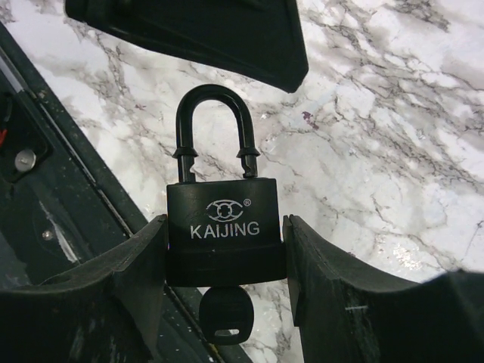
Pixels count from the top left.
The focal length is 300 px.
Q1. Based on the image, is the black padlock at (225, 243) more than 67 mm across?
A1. no

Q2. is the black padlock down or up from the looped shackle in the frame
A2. down

